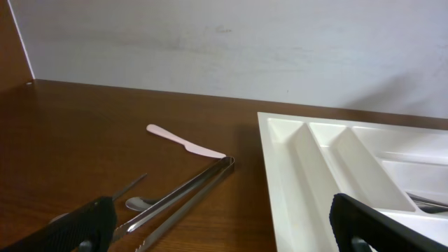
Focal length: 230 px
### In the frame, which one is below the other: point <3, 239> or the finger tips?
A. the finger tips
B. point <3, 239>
B

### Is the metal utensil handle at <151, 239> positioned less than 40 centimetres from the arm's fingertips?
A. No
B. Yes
B

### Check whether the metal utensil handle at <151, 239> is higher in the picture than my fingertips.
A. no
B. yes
A

